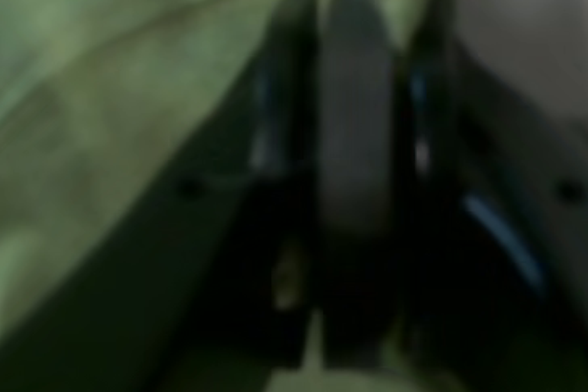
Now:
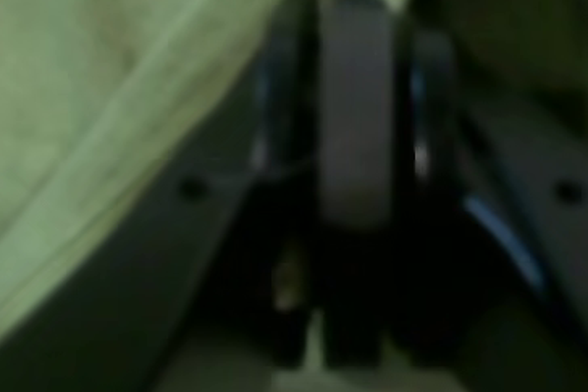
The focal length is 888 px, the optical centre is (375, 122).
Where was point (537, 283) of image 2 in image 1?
on the gripper
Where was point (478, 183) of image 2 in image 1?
on the gripper
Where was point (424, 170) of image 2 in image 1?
on the gripper
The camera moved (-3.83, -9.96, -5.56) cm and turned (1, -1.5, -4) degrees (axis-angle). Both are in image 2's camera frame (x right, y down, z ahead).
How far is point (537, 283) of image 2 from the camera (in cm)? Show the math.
In image 1: it moves with the camera, so can't triangulate
Depth by eye ≈ 7.6 cm
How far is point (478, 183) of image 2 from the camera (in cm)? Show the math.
In image 1: it moves with the camera, so can't triangulate
Depth by eye ≈ 8.8 cm
